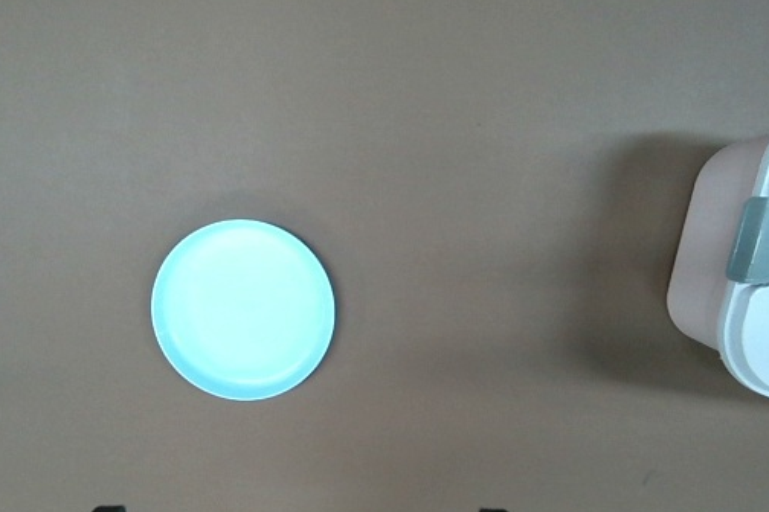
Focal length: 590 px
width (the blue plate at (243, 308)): 18.7 cm
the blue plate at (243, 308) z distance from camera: 61.3 cm
